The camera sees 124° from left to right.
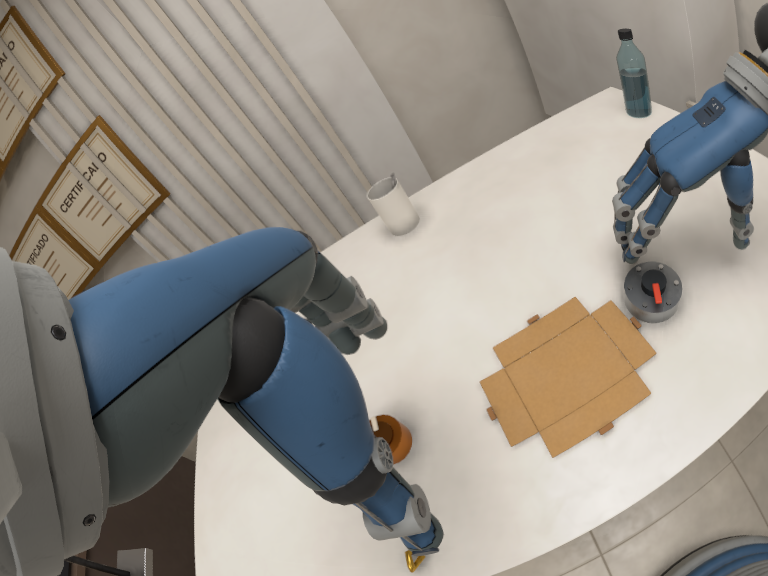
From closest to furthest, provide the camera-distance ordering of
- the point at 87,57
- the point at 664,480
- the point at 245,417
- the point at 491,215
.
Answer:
the point at 245,417 → the point at 664,480 → the point at 491,215 → the point at 87,57

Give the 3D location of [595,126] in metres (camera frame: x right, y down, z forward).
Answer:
(0.516, -0.394, 0.700)

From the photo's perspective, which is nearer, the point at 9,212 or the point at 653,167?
the point at 653,167

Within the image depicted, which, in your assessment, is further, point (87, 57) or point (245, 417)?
point (87, 57)

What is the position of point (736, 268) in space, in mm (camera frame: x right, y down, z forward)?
(529, -29, 347)

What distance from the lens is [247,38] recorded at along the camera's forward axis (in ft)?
3.820

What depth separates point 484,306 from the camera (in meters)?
0.563

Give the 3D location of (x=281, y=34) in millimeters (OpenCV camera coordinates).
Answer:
(-431, -1067, 1192)

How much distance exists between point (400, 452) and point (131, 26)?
1783mm

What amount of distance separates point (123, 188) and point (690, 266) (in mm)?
2051

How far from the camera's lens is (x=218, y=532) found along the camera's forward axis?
51.1 centimetres

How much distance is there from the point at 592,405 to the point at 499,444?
0.425 feet

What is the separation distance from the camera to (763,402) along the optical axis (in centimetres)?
63.4

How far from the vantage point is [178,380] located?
7.6 cm

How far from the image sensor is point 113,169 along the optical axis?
131.1 cm

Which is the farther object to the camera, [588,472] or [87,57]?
[87,57]

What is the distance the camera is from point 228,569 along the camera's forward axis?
44.9 cm

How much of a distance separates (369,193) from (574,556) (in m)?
1.166

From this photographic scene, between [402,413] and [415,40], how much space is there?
168.0cm

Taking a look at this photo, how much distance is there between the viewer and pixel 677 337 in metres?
0.359

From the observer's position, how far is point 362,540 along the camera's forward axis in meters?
0.406

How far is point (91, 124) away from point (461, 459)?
6.222ft

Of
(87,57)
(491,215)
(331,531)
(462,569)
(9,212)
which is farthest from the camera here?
(9,212)
